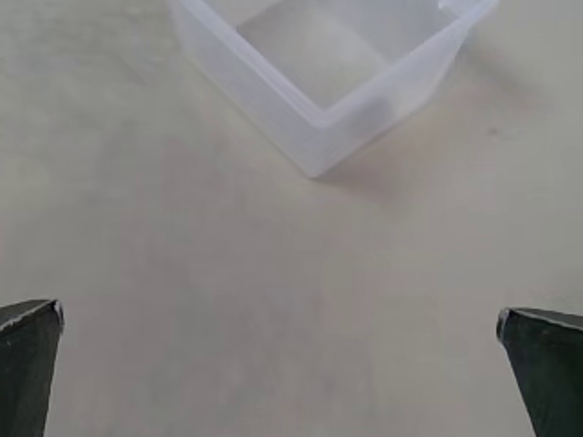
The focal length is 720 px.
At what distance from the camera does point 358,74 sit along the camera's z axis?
281mm

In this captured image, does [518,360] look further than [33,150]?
No

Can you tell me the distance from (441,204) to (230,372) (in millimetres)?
96

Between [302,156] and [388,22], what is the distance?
0.250ft

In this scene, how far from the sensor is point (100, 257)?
23.4cm

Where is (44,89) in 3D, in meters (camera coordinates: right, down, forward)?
(-0.095, -0.049, 0.269)

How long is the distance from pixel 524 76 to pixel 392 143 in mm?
64

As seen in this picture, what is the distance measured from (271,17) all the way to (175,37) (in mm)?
40

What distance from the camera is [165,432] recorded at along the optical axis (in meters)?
0.206

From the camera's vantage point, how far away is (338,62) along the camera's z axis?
0.932ft

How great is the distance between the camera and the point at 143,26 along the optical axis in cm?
29.1

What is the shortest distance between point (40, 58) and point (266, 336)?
0.145m

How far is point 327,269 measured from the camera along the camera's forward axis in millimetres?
239

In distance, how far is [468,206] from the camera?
0.257 metres

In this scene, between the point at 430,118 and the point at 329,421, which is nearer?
the point at 329,421

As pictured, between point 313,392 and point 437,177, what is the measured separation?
94 mm

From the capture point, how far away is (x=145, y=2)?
29.8 cm

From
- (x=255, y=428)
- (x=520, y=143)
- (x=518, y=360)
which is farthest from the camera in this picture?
(x=520, y=143)

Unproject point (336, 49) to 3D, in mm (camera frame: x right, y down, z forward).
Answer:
(17, -66, 288)

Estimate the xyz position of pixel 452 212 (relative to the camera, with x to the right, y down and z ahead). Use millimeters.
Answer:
(55, -2, 255)

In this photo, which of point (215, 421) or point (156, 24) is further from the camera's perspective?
point (156, 24)

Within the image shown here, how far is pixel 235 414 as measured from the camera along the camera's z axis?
21.1 centimetres

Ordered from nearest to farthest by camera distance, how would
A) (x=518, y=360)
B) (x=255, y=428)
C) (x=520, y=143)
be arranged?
1. (x=518, y=360)
2. (x=255, y=428)
3. (x=520, y=143)
